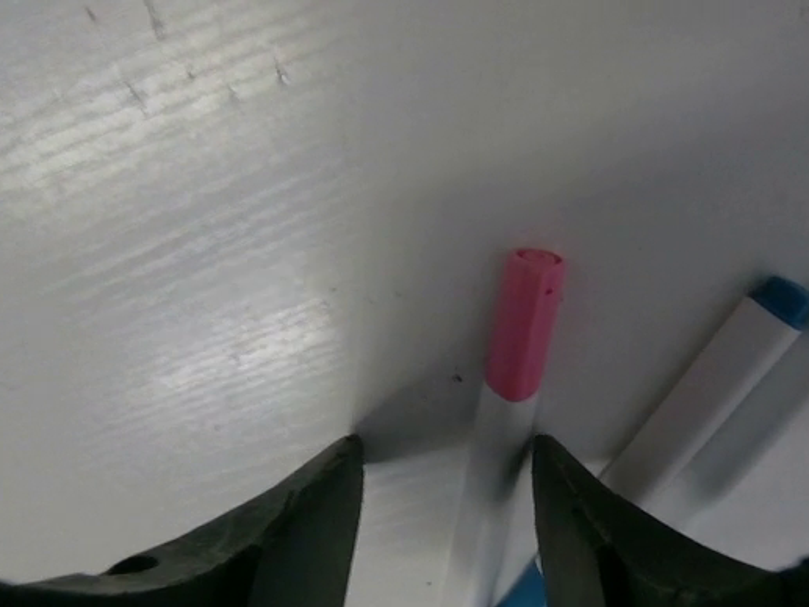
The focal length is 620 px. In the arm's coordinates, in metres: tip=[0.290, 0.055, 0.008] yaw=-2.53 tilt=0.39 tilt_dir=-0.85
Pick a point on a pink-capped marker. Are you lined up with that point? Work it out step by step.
Pink-capped marker: pixel (520, 327)
Spot straight below the gripper: (444, 448)
Offset right in the picture ≈ 0.016 m
Offset up in the picture ≈ 0.035 m
Picture right, in the arm's axes = (cos(yaw), sin(yaw)) = (cos(-2.53), sin(-2.53)) = (-0.819, -0.574)
Picture up, in the arm's axes = (-sin(yaw), cos(yaw)) = (0.574, -0.819)
Move = offset right * picture right + offset up * picture up = 0.016 * (-0.819, -0.574) + 0.035 * (0.574, -0.819) = (0.007, -0.038) m
Target = tip + move = (0.290, 0.055) + (0.007, -0.038) = (0.297, 0.017) m
Length of the move = sqrt(0.007^2 + (-0.038)^2) = 0.039 m
Lined up (within 0.02 m)? 0.039 >= 0.02, so no
